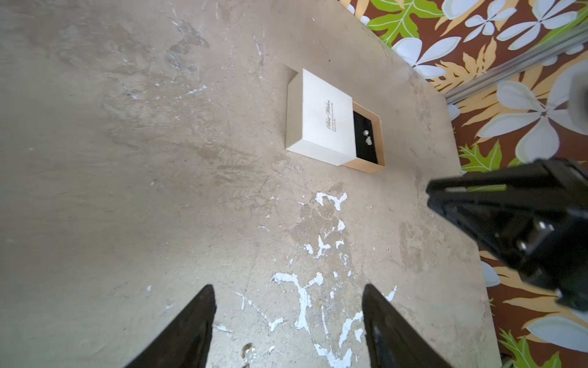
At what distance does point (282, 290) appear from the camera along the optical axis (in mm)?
216

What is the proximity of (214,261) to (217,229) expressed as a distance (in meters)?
0.03

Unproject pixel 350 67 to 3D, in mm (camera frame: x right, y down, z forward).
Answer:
(110, -201, 388)

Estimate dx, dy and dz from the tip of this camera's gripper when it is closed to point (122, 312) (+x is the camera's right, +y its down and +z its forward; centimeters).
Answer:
(-12.0, 3.7, 5.0)

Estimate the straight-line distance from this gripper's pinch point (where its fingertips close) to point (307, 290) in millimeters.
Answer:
153

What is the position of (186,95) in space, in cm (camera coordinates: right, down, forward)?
(-10.4, -7.9, 20.3)

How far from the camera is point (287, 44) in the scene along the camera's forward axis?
303 millimetres

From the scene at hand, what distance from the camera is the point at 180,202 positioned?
0.18 m

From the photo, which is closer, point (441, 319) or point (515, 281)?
point (441, 319)

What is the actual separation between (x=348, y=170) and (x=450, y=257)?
13.53 inches

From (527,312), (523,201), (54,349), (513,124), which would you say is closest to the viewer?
(54,349)

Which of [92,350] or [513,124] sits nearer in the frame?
[92,350]

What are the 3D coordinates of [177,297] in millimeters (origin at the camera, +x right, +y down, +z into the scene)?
(-92, 87, 165)

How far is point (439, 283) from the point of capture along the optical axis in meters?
0.40

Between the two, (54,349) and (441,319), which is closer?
(54,349)

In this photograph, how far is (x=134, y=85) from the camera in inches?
7.07

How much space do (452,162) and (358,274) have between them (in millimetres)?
505

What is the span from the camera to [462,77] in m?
0.67

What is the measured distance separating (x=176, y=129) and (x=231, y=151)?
5.3 centimetres

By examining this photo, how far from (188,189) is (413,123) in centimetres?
51.1

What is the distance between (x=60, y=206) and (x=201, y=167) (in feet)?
0.31

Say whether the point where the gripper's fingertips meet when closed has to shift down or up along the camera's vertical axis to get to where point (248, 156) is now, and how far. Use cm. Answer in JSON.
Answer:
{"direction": "up", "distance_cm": 7.6}

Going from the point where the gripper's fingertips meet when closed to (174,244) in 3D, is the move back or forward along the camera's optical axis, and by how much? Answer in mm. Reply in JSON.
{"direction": "forward", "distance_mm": 76}

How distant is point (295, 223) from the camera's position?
24.3 centimetres

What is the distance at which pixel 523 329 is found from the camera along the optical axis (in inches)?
20.59

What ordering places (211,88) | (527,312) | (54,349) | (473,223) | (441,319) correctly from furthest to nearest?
(527,312) → (441,319) → (211,88) → (473,223) → (54,349)

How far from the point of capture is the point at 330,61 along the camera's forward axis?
0.36 metres
